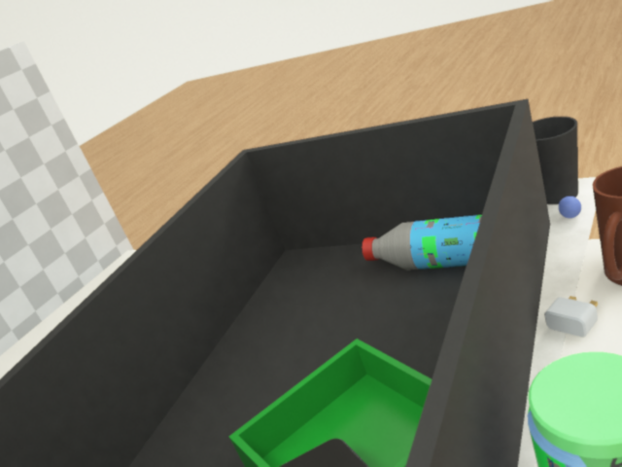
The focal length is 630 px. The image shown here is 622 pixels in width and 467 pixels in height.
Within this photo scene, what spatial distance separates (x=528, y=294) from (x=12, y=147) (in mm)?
816

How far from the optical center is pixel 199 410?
69.8cm

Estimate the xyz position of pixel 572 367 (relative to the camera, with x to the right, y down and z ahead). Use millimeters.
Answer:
(170, 87, 406)

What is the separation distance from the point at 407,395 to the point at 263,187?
1.384ft

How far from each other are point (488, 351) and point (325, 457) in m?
0.162

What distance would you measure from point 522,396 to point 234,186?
47.9cm

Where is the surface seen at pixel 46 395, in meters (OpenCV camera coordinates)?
(-0.240, 0.147, 0.577)

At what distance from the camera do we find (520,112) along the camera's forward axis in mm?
696

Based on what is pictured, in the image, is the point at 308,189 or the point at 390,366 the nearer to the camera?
the point at 390,366

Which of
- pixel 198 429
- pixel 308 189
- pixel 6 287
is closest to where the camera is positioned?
pixel 198 429

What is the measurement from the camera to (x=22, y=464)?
55.0 cm

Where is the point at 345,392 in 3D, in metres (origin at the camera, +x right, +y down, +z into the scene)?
(0.035, 0.162, 0.640)

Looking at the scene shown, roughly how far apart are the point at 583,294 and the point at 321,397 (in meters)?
0.297

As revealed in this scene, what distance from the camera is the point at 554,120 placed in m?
0.834

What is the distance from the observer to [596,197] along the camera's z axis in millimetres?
629

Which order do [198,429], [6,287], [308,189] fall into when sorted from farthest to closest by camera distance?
[6,287], [308,189], [198,429]

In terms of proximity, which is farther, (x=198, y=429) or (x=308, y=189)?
(x=308, y=189)

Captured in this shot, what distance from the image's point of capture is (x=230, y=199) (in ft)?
2.807

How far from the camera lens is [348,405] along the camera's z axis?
623 mm

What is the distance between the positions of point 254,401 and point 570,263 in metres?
0.388

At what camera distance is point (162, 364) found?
0.712m

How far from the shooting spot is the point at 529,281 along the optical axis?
0.624 metres
